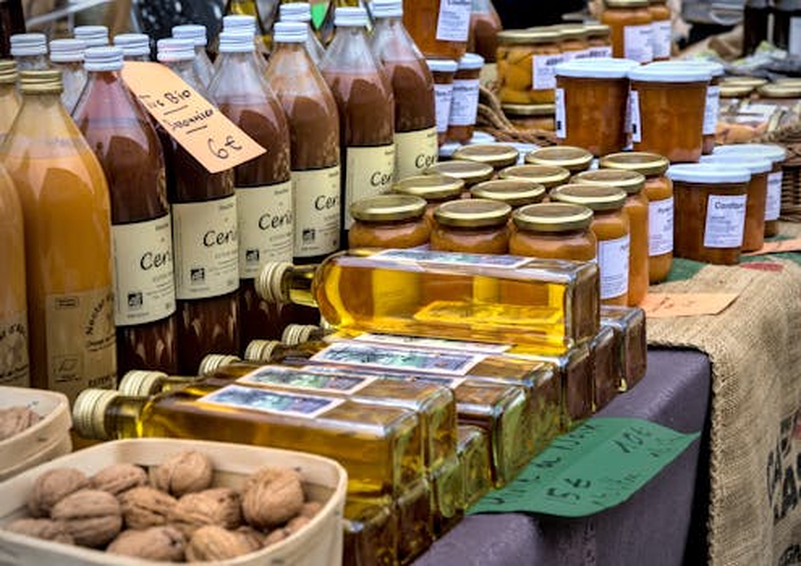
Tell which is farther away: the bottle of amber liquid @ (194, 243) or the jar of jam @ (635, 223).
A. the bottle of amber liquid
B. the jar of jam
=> B. the jar of jam
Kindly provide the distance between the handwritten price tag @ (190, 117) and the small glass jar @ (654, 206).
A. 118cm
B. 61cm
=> B. 61cm
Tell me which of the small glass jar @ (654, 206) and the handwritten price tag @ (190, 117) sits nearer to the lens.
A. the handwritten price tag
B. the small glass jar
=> A. the handwritten price tag
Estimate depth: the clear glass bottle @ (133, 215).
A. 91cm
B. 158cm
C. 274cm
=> B. 158cm
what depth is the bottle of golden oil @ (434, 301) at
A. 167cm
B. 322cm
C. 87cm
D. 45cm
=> A. 167cm
